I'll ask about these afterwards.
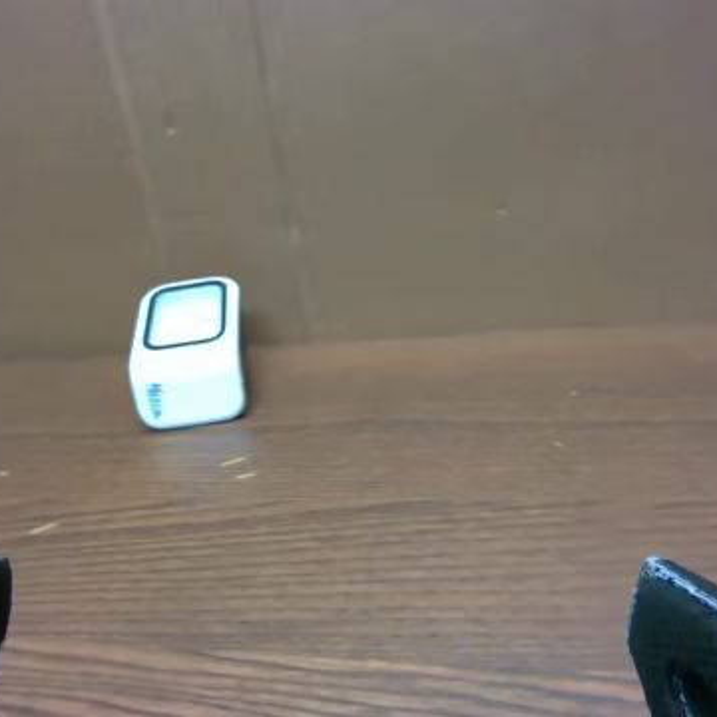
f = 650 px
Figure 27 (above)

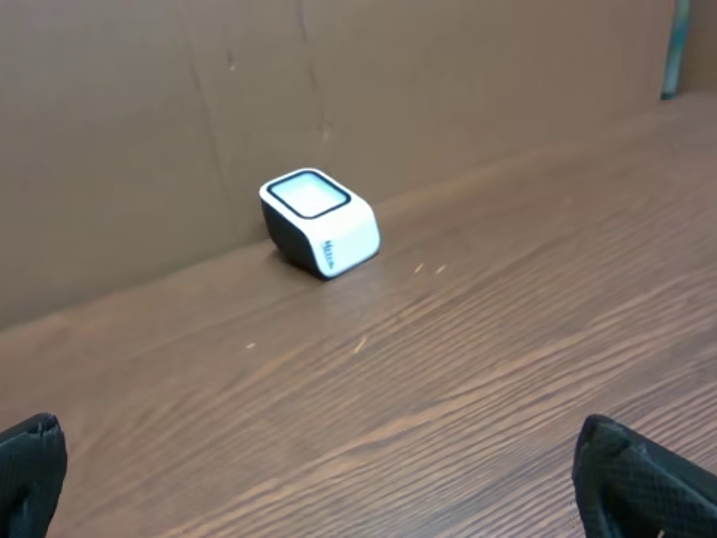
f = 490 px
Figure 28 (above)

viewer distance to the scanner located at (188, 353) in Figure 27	20.6 inches
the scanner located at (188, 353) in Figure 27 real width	3.7 inches
